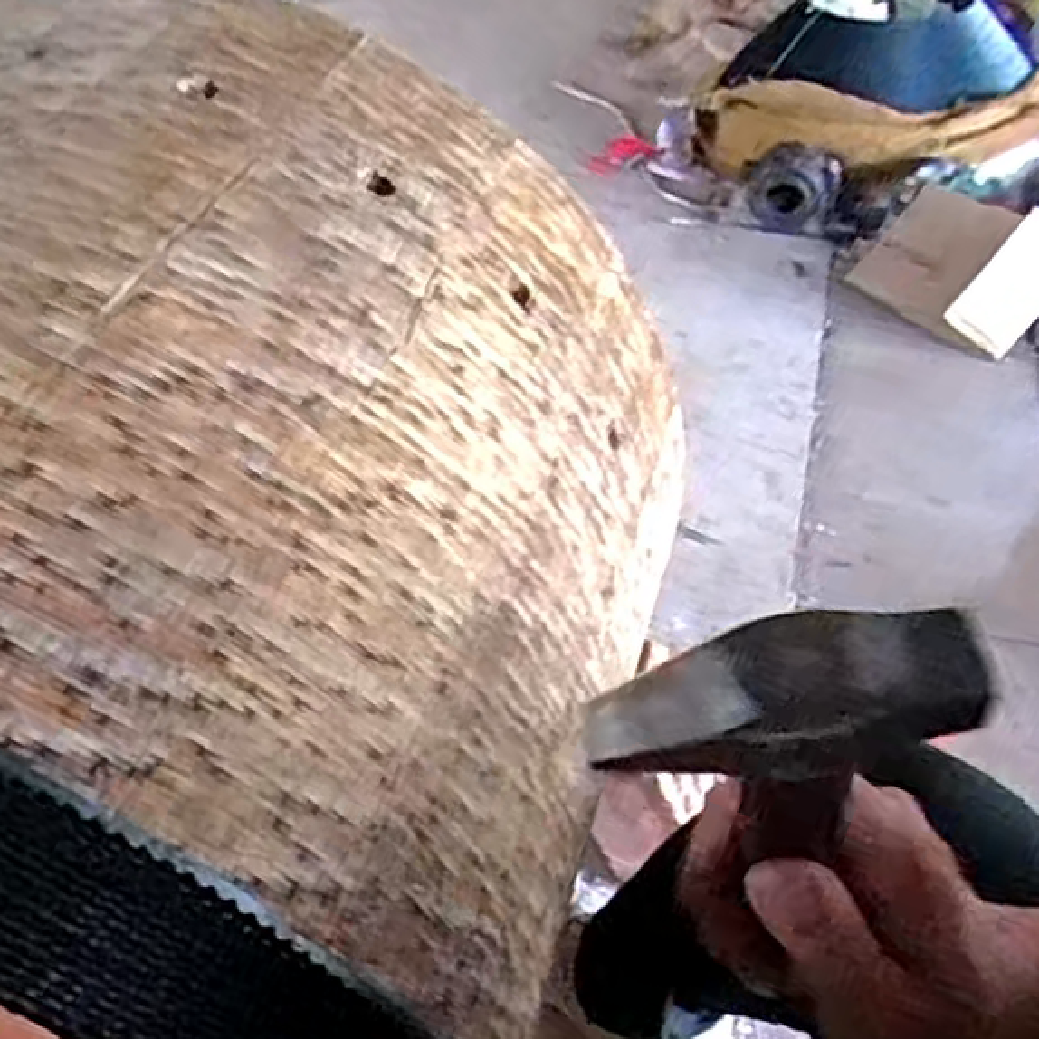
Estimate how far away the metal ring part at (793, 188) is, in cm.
175.3
